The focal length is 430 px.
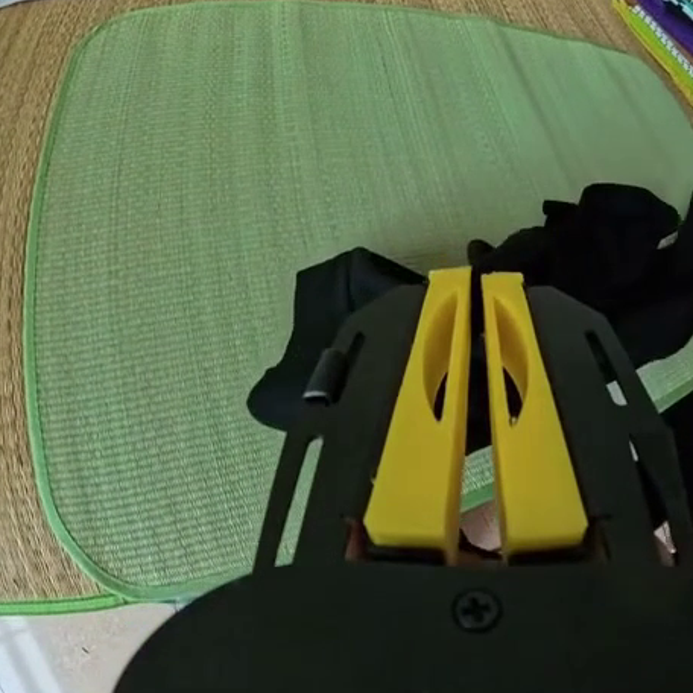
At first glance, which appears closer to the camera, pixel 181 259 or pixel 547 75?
pixel 181 259

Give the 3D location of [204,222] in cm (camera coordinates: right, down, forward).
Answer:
(-15.0, -12.0, 42.5)

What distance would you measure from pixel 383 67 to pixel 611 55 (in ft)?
1.78

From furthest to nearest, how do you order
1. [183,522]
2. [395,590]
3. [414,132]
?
[414,132] > [183,522] > [395,590]

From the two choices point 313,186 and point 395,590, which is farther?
point 313,186

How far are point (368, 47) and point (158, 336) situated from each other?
0.46m

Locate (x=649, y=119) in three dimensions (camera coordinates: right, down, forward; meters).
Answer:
(0.560, -0.436, 0.596)

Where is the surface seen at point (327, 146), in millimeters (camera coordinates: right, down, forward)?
(-31, -226, 465)

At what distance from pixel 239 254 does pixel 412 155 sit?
0.775 feet

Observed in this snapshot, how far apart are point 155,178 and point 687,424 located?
0.72 metres

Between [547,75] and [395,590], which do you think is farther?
[547,75]

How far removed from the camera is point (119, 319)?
0.39m

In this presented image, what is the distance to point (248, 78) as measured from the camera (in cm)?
46.9

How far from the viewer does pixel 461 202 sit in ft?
1.56

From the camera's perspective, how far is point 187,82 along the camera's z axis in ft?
1.50

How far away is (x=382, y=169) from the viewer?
1.543 ft

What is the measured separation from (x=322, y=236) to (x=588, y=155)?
0.44 m

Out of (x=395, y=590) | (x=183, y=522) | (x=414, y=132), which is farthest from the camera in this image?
(x=414, y=132)

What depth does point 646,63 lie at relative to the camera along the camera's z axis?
25.54 inches

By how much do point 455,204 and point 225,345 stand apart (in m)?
0.30

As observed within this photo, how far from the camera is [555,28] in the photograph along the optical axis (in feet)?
1.99

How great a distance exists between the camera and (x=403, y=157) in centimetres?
47.9

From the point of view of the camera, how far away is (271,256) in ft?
1.41
